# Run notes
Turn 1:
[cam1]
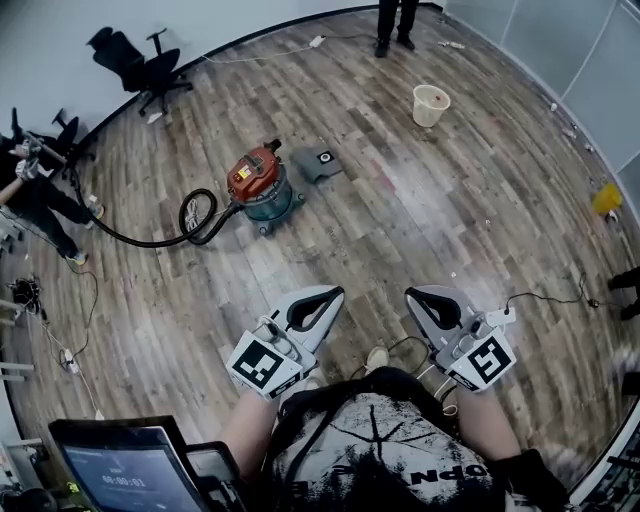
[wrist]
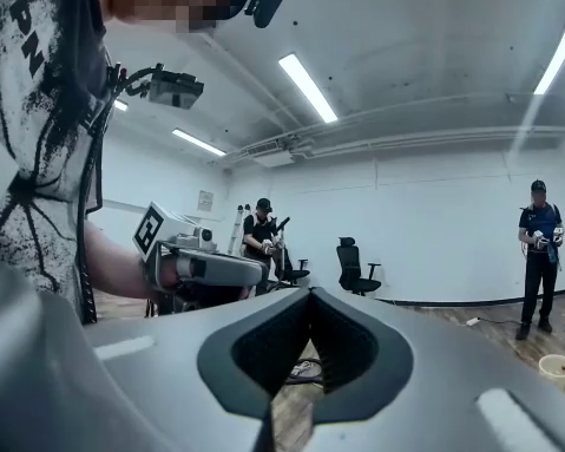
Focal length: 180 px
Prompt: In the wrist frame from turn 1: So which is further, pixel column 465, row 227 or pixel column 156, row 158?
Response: pixel column 156, row 158

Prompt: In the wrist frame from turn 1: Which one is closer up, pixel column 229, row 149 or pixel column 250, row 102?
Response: pixel column 250, row 102

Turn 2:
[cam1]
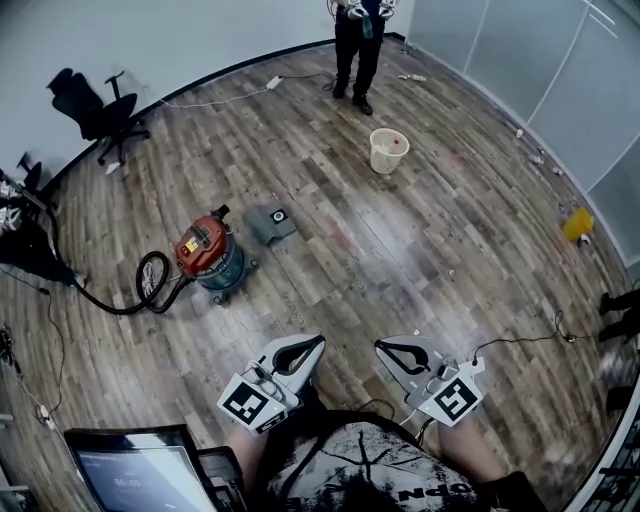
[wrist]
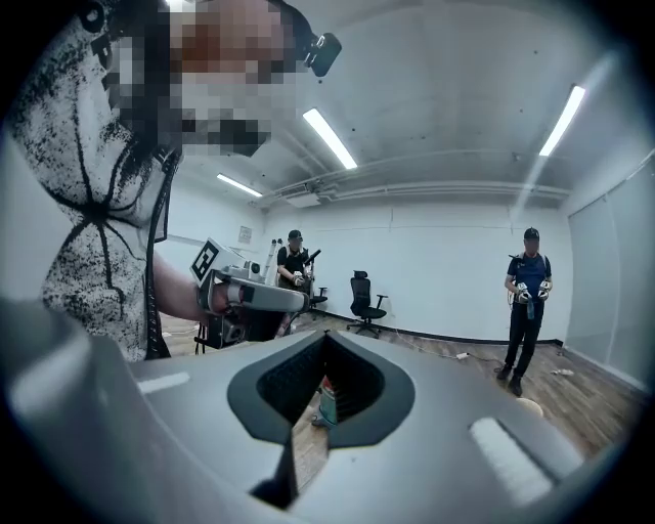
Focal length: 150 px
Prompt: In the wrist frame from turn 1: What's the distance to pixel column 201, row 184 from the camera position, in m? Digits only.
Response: 5.29

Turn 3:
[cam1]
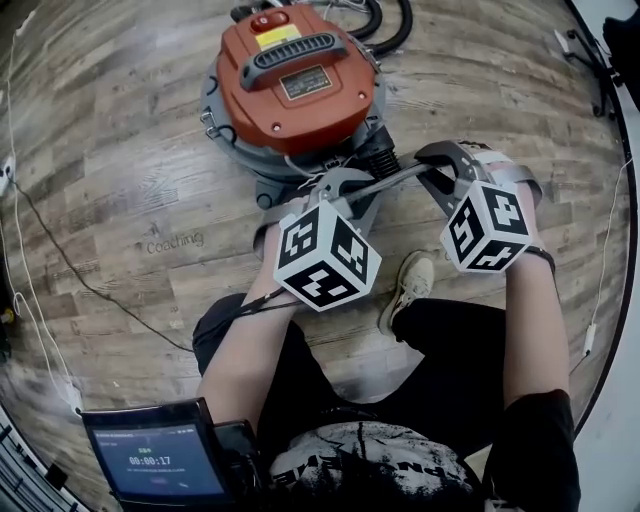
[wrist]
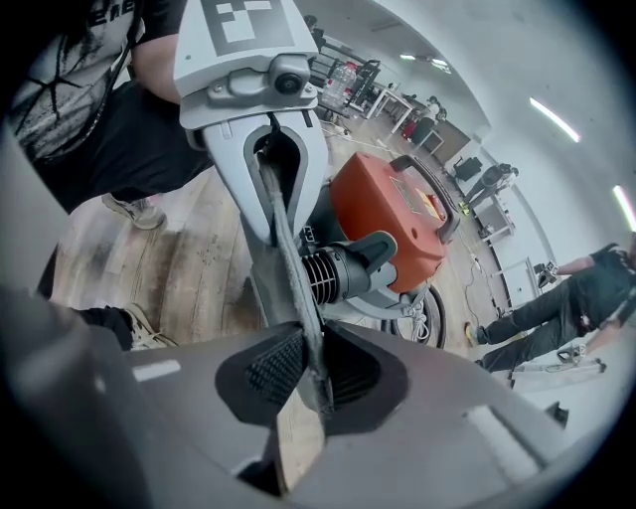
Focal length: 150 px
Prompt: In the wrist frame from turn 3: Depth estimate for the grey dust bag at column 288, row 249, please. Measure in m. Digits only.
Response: 0.10

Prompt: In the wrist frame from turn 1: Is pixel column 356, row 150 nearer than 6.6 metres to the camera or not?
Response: yes

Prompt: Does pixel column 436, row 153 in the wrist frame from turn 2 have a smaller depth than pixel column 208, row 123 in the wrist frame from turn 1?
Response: yes

